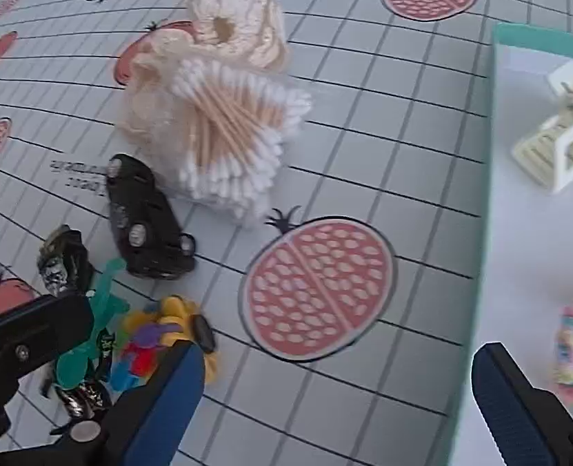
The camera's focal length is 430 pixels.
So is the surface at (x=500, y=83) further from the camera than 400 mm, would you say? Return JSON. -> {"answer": false}
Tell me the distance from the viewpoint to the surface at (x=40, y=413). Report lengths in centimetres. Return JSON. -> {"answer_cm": 19.1}
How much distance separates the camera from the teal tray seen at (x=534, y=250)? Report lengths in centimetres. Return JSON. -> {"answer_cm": 16.1}
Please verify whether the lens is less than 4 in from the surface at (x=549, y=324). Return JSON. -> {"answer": false}
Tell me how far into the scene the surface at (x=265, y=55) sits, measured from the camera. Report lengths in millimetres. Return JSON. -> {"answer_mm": 229}
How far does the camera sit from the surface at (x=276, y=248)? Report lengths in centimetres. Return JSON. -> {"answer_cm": 19.6}
